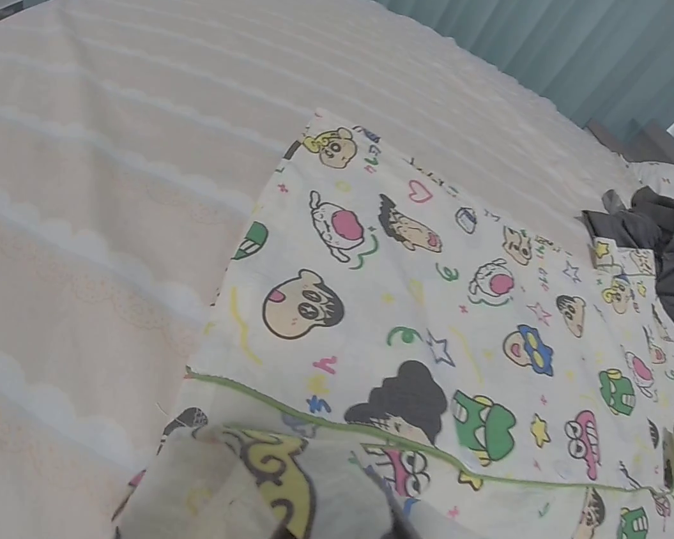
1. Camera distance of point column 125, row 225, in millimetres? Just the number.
171
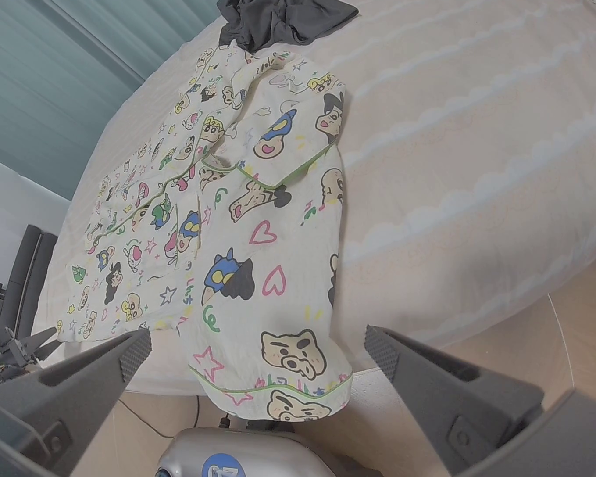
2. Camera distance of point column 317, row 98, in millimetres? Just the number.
192
